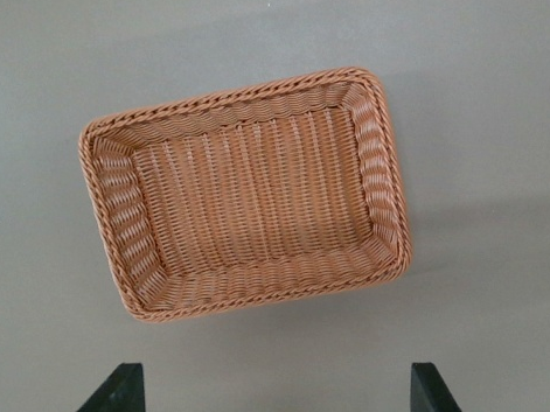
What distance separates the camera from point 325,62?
20.93 inches

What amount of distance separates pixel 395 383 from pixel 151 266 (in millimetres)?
352

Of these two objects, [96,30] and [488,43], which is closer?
[488,43]

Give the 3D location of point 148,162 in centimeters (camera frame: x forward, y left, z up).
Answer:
(56.2, 15.3, 5.3)

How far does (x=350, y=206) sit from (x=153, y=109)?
0.254 m

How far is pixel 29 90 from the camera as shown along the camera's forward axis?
1.858 feet

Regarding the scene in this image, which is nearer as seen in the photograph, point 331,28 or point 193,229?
point 331,28

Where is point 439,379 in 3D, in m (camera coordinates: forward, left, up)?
(0.132, -0.049, -0.052)

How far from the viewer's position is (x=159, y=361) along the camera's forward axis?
61.4 centimetres

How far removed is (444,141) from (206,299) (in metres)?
0.343

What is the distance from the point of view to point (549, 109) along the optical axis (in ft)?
1.699

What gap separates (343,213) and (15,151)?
414mm

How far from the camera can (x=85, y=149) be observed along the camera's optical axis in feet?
1.661

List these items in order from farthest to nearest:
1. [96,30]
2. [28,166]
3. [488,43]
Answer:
1. [28,166]
2. [96,30]
3. [488,43]

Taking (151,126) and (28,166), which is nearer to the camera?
(151,126)

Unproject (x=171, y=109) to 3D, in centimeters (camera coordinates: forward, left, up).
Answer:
(49.2, 11.0, 10.4)

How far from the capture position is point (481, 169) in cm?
53.7

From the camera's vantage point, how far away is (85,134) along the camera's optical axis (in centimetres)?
50.3

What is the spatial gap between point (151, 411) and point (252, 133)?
0.401 metres

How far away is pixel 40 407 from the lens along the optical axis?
2.098ft

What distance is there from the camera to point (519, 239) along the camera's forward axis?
1.794 ft

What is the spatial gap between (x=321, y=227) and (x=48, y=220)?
0.347m

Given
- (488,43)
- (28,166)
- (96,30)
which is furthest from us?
(28,166)
